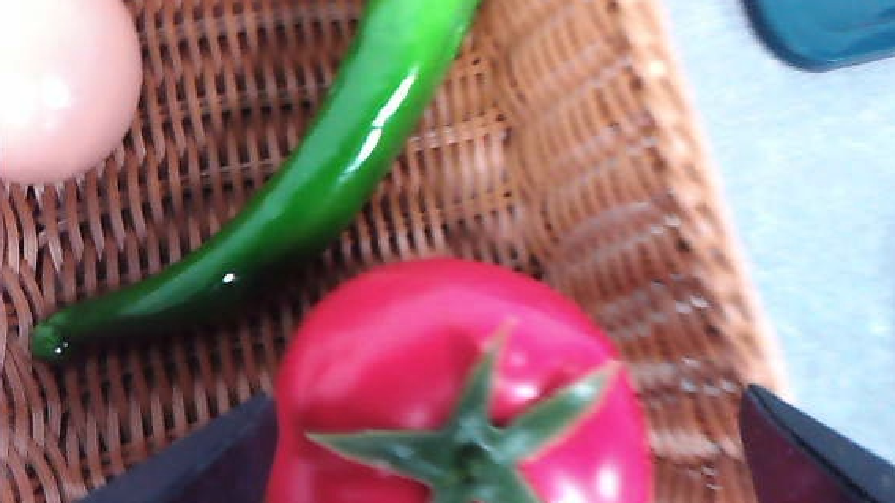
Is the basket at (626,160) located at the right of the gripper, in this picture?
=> yes
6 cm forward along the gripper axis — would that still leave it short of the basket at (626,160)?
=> yes
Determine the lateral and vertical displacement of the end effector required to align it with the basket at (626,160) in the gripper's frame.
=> right 2.8 cm; up 2.6 cm
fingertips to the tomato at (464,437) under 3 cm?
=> yes
